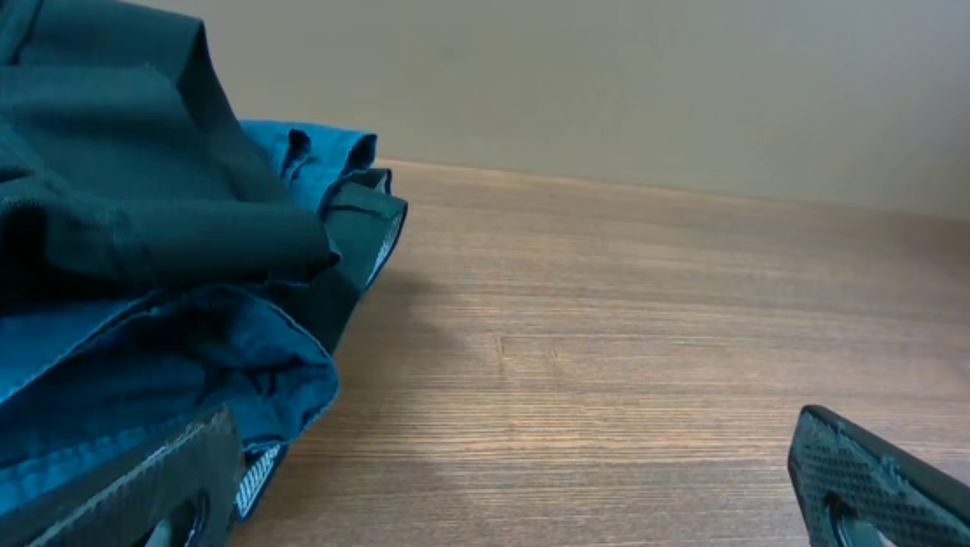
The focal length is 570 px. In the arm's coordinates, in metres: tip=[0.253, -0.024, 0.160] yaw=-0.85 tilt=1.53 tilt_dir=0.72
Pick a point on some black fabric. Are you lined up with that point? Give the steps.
Black fabric: at (109, 213)
Spot straight below the gripper: below the image
Error right in the image ≈ -0.119 m
Error up in the image ≈ 0.079 m
Image right, in the arm's axes = (cos(yaw), sin(yaw)) = (cos(-0.85), sin(-0.85)) = (0.660, -0.751)
Image up, in the arm's axes = (-sin(yaw), cos(yaw)) = (0.751, 0.660)
Move = error right · image right + error up · image up = -0.119 · (0.660, -0.751) + 0.079 · (0.751, 0.660) = (-0.019, 0.142) m
New position = tip + move = (0.253, -0.024) + (-0.019, 0.142) = (0.234, 0.118) m
Length of the move = √((-0.019)² + 0.142²) = 0.143 m
Lined up (within 0.02 m)? 0.143 ≥ 0.02, so no
